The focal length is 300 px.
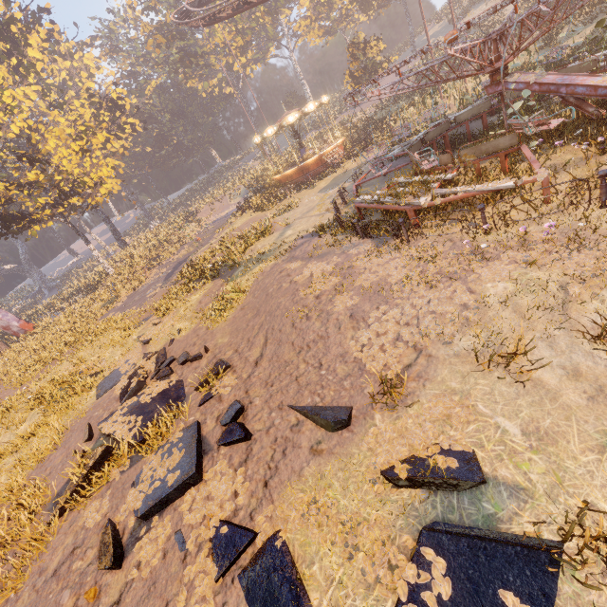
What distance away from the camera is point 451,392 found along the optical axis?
475cm

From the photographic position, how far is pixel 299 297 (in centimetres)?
908

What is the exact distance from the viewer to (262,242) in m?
16.8

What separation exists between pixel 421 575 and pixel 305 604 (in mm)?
1352

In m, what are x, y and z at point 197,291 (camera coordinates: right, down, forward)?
(-5.24, -0.59, 15.03)

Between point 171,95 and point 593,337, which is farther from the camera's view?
point 171,95

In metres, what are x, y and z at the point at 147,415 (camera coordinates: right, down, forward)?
(-4.18, 3.01, 8.13)

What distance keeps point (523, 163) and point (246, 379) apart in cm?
1032

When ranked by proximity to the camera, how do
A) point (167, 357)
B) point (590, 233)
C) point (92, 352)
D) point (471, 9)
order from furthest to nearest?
1. point (471, 9)
2. point (92, 352)
3. point (167, 357)
4. point (590, 233)

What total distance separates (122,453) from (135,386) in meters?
2.83

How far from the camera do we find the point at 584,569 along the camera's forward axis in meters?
2.75

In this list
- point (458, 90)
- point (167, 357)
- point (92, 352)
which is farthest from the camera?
point (458, 90)

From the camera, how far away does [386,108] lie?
33.5 metres

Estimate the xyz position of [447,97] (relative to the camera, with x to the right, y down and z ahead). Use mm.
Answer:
(11089, -15920, 23422)

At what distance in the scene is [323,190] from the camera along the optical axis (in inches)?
811

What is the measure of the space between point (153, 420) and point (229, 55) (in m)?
67.3

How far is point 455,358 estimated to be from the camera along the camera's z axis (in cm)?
516

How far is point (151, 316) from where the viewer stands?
1540 centimetres

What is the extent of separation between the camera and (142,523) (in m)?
5.54

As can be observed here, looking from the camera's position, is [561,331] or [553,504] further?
[561,331]

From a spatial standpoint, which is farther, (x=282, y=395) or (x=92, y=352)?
(x=92, y=352)

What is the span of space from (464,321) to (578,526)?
3.14 m

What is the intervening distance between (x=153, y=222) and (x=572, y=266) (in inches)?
3007
